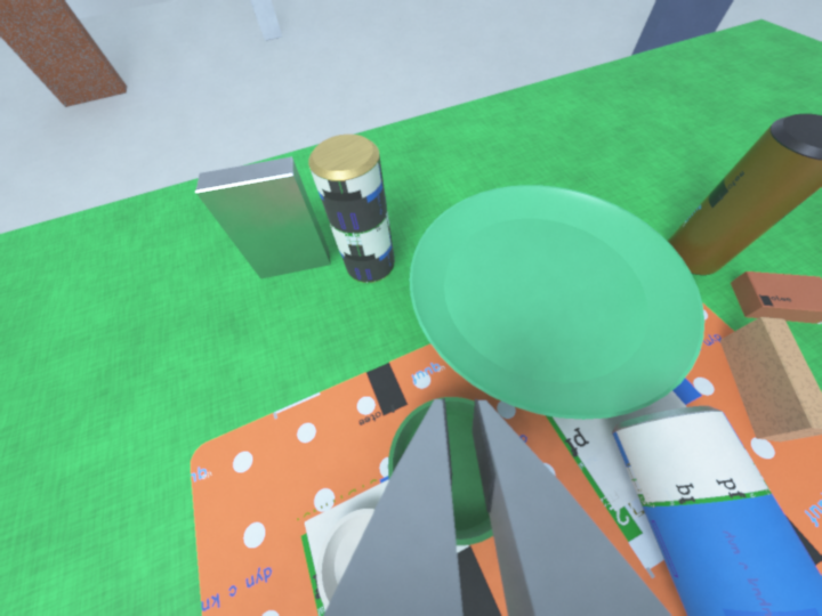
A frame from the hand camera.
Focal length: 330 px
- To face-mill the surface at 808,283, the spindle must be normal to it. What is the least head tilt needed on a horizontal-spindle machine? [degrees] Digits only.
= 90
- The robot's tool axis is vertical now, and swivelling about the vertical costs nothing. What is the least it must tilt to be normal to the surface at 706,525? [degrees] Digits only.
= 41
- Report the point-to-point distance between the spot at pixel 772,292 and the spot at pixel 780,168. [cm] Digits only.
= 11.9
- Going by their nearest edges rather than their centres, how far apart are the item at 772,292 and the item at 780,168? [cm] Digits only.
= 1.5
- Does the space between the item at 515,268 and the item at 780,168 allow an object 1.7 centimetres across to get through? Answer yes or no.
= No
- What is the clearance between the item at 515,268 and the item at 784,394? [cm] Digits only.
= 2.7
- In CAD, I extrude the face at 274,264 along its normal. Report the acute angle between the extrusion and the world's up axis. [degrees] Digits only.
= 90
